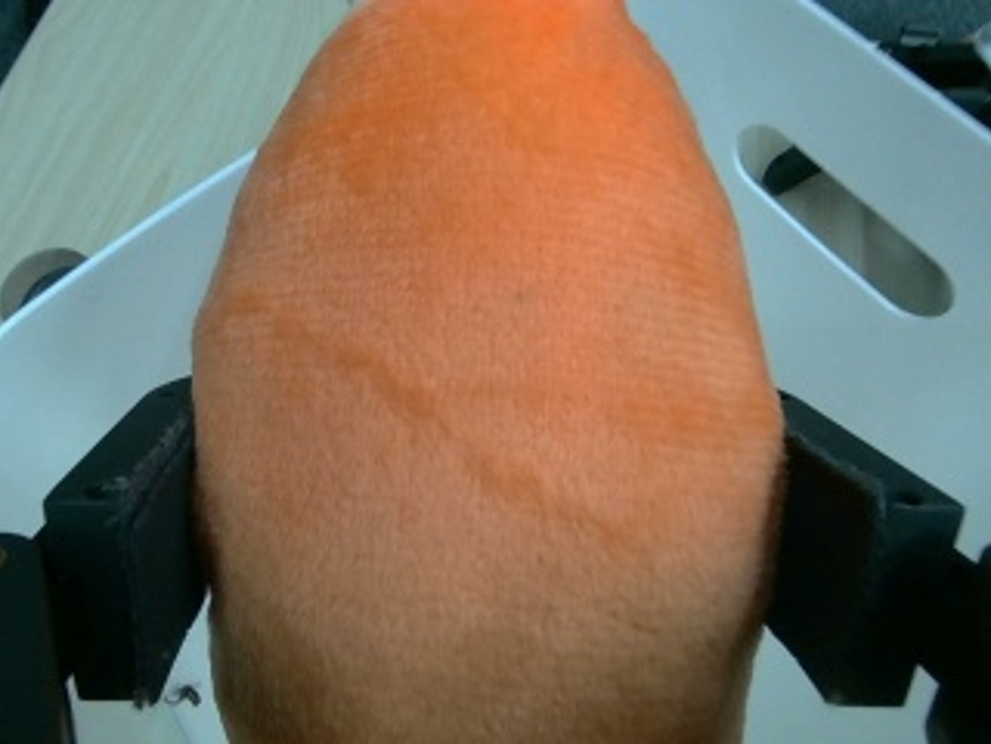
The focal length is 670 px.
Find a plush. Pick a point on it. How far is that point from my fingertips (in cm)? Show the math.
Where the fingertips would meet: pixel (460, 417), depth ≈ 11.4 cm
Plush: pixel (487, 395), depth ≈ 6.5 cm
Forward = object depth − fingertip depth = 6.5 − 11.4 = -4.9 cm
Right of the fingertips ≈ -0.1 cm
Down from the fingertips ≈ -0.5 cm
Distance = √(forward² + right² + down²) = √((-4.9)² + (-0.1)² + (-0.5)²) = 4.9 cm
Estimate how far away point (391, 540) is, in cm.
6.5
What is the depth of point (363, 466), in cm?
6.7
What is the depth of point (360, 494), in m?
0.067
